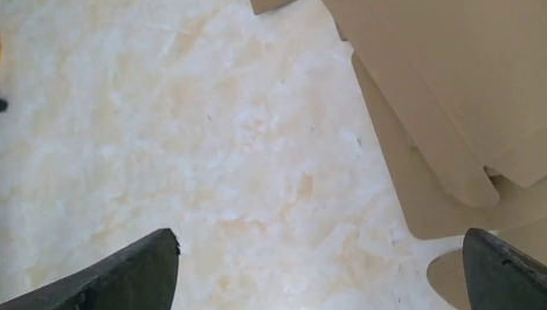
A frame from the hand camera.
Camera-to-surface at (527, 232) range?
309 mm.
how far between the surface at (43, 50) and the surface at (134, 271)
607 mm.
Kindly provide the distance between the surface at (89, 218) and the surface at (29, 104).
188 mm.
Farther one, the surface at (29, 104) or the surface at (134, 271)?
The surface at (29, 104).
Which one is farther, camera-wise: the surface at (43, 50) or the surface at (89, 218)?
The surface at (43, 50).
